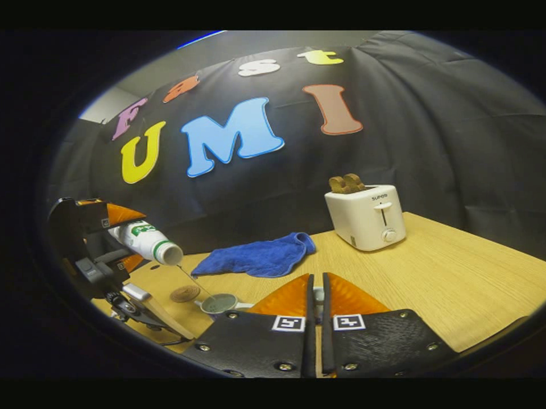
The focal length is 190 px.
(1) What depth does the camera see pixel (409,272) at? Reply in plain English.
Solution: Looks like 21.5 centimeters.
(2) Give the depth of pixel (243,147) relative to the camera. Reply in plain English.
Solution: Somewhere near 60.1 centimeters.
(3) How much distance separates the camera from pixel (335,161)? Reply in plain English.
Solution: 56.2 centimeters.
(4) Which is nearer to us in this shot, pixel (340,118) or pixel (211,205)? Reply in plain English.
Solution: Should be pixel (340,118).
(5) Guess how far pixel (384,102) is from the lens. Reply in plain English.
Solution: Around 45.9 centimeters.
(6) Let me know the depth of pixel (247,276). Reply in plain English.
Solution: Somewhere near 43.0 centimeters.
(7) Work out how far pixel (247,276) is from pixel (409,272). Reply in plain English.
Solution: Around 36.0 centimeters, point to point.
